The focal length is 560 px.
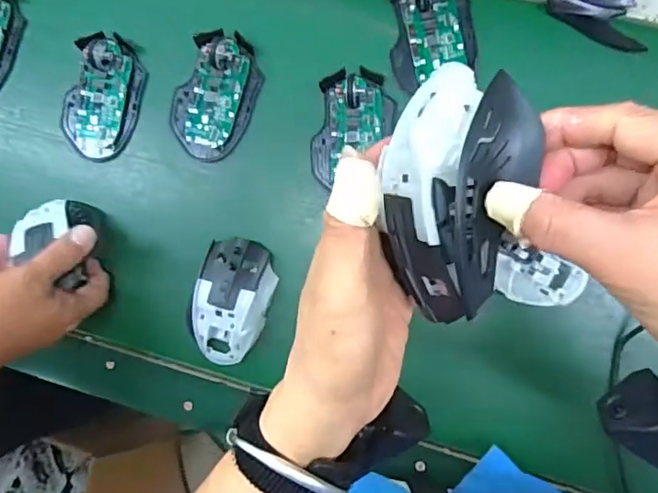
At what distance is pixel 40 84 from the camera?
0.56m

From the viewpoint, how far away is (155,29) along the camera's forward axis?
53.0 centimetres

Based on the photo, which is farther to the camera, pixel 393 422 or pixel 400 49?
pixel 400 49

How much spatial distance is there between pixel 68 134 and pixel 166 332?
213mm

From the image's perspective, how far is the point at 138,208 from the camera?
540 millimetres

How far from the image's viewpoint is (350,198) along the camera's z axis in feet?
0.71

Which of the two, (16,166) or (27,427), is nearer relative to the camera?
(16,166)

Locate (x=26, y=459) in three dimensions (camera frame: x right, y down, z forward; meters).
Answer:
(-0.561, 0.395, 1.050)

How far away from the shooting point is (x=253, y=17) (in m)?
0.51

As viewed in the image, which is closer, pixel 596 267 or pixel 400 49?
pixel 596 267

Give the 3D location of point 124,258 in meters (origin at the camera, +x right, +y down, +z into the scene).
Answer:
(-0.196, 0.012, 0.542)

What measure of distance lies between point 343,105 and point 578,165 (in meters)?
0.29

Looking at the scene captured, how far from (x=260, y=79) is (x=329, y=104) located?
0.229 ft

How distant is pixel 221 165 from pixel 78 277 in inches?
6.27

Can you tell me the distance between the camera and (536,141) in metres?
0.22

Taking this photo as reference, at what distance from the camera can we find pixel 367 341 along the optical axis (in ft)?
0.74

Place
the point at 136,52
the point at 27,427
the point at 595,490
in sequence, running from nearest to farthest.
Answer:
the point at 595,490
the point at 136,52
the point at 27,427

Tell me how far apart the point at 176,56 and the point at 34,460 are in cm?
87.6

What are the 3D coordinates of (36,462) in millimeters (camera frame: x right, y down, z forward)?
(-544, 401, 1053)

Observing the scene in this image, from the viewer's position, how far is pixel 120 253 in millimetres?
541

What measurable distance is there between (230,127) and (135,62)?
11.3 cm

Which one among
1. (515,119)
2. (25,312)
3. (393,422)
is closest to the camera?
(515,119)

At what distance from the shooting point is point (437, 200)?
0.23 meters
